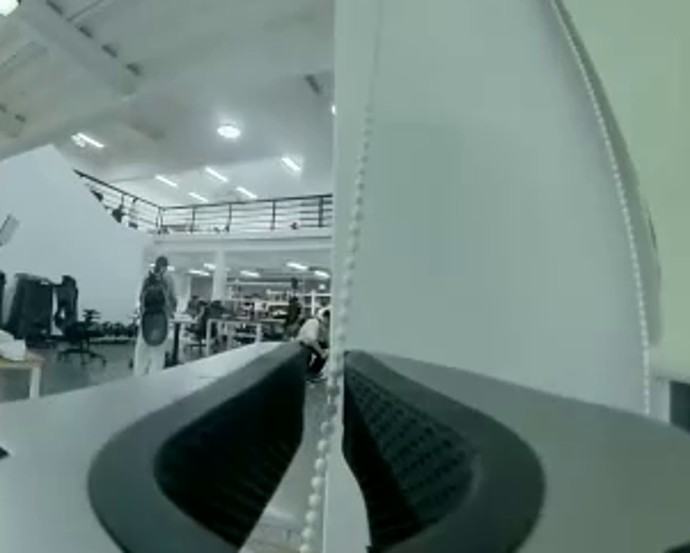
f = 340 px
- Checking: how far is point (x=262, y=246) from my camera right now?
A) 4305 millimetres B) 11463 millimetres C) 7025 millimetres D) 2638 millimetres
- A
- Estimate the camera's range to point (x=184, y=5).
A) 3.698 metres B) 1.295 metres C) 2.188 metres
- B
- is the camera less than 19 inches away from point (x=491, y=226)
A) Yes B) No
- A
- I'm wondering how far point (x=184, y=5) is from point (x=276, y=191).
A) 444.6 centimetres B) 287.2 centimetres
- B
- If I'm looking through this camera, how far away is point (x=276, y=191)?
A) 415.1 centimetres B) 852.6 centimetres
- A
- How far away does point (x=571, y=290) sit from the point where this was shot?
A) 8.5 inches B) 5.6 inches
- A
